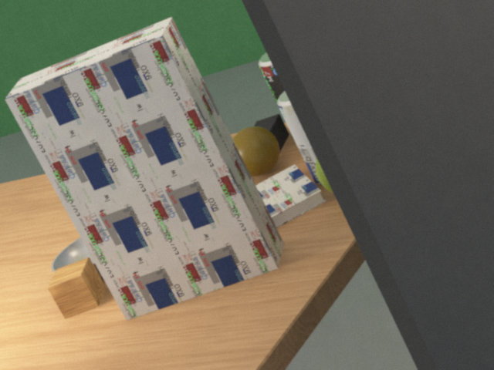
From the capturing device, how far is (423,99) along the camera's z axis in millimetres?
1409

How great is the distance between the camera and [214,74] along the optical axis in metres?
5.86

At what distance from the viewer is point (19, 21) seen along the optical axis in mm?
6087

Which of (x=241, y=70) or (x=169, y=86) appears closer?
(x=169, y=86)

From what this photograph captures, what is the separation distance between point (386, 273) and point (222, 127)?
447 millimetres

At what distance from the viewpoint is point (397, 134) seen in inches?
53.74

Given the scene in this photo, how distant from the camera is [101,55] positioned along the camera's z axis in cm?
167.2

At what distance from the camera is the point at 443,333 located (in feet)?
4.52

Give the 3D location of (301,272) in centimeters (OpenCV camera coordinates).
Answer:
(6.1, 9.8, 170.2)

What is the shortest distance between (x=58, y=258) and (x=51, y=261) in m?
0.11

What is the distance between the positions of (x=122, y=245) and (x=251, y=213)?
0.16m

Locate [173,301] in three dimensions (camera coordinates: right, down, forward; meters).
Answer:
(-0.086, 0.136, 1.775)

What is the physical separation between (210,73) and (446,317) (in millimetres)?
4538

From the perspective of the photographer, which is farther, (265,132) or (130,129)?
(265,132)

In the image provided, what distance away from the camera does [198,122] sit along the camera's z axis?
1672mm

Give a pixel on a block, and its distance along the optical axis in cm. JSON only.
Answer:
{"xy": [76, 287], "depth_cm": 186.6}

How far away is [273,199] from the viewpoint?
1.89 metres

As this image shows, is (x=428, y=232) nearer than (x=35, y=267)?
Yes
